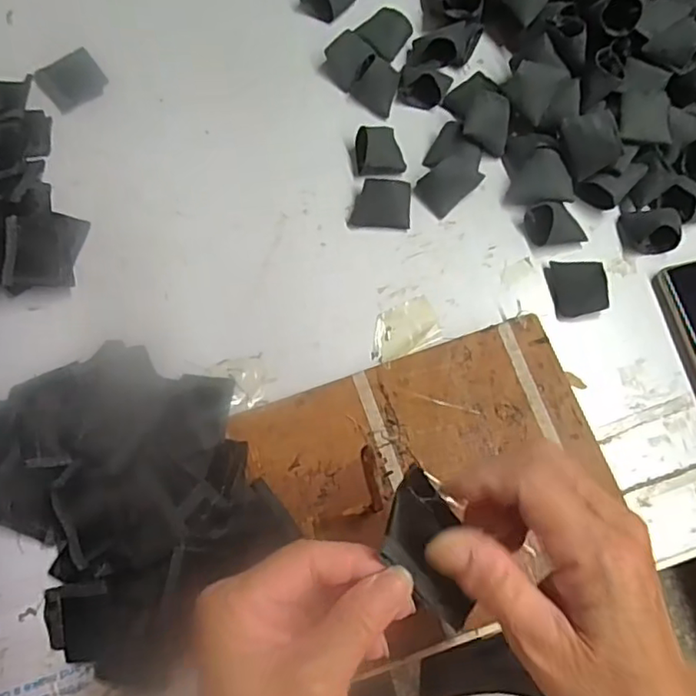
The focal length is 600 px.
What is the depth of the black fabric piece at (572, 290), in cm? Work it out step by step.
Edge pixels: (547, 286), (608, 286)
Physical span ≈ 4.4 cm
Apparent span = 608 − 547 = 61 px
Distance from the camera = focal length × physical span ÷ apparent span = 600 × 4.4 ÷ 61 = 43.3 cm
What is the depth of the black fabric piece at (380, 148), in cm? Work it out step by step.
Edge pixels: (354, 151), (401, 151)
Physical span ≈ 3.7 cm
Apparent span = 401 − 354 = 47 px
Distance from the camera = focal length × physical span ÷ apparent span = 600 × 3.7 ÷ 47 = 47.2 cm
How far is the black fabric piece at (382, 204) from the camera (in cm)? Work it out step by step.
Edge pixels: (346, 221), (409, 221)
Physical span ≈ 4.9 cm
Apparent span = 409 − 346 = 63 px
Distance from the camera = focal length × physical span ÷ apparent span = 600 × 4.9 ÷ 63 = 46.7 cm
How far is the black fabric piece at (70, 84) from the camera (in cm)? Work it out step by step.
Edge pixels: (46, 95), (99, 66)
Physical span ≈ 5.2 cm
Apparent span = √((99 − 46)² + (95 − 66)²) = 60 px
Distance from the camera = focal length × physical span ÷ apparent span = 600 × 5.2 ÷ 60 = 52.0 cm
